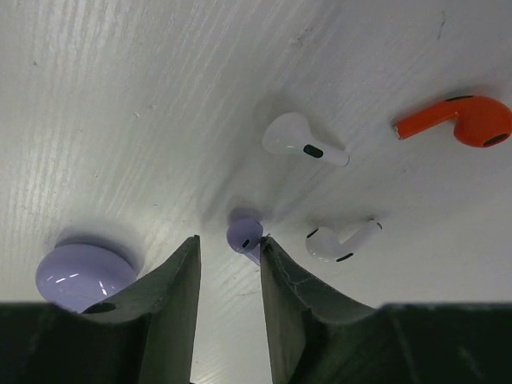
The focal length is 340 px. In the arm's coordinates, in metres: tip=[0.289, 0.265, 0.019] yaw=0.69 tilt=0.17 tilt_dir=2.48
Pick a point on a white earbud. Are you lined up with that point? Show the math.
White earbud: pixel (324, 246)
Spot straight below the gripper: (230, 243)
Gap right in the picture ≈ 0.041 m
Gap up in the picture ≈ 0.001 m
Picture right, in the arm's axes = (cos(yaw), sin(yaw)) = (cos(0.69), sin(0.69)) = (0.771, 0.637)
Picture up, in the arm's axes = (-sin(yaw), cos(yaw)) = (-0.637, 0.771)
Move = gap right × picture right + gap up × picture up = 0.041 × (0.771, 0.637) + 0.001 × (-0.637, 0.771) = (0.031, 0.027) m
Target = tip + move = (0.289, 0.265) + (0.031, 0.027) = (0.320, 0.292) m
Distance to move = √(0.031² + 0.027²) = 0.041 m
Lined up (within 0.02 m)? 0.041 ≥ 0.02, so no
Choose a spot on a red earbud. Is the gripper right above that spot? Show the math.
Red earbud: pixel (483, 119)
Spot straight below the gripper: (230, 243)
Gap right in the picture ≈ 0.078 m
Gap up in the picture ≈ 0.064 m
Picture right, in the arm's axes = (cos(yaw), sin(yaw)) = (cos(0.69), sin(0.69)) = (0.771, 0.637)
Picture up, in the arm's axes = (-sin(yaw), cos(yaw)) = (-0.637, 0.771)
Move = gap right × picture right + gap up × picture up = 0.078 × (0.771, 0.637) + 0.064 × (-0.637, 0.771) = (0.019, 0.099) m
Target = tip + move = (0.289, 0.265) + (0.019, 0.099) = (0.308, 0.364) m
Distance to move = √(0.019² + 0.099²) = 0.101 m
Lined up (within 0.02 m)? 0.101 ≥ 0.02, so no
